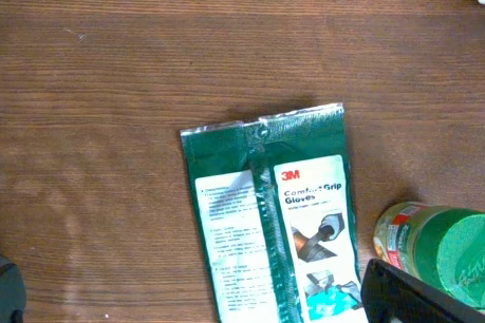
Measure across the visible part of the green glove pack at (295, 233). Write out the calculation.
Actual size ≈ 13.3 cm
Edges: (204, 244), (354, 226)
Size in the image = √((354 − 204)² + (244 − 226)²) = 151 px
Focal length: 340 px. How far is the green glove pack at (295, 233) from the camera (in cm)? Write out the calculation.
Depth = focal length × actual size ÷ size in the image = 340 × 13.3 ÷ 151 = 29.9 cm
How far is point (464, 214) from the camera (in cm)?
23.3
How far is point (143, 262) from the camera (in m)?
0.311
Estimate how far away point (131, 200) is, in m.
0.313
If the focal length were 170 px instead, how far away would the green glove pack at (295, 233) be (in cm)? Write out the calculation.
Depth = focal length × actual size ÷ size in the image = 170 × 13.3 ÷ 151 = 15.0 cm
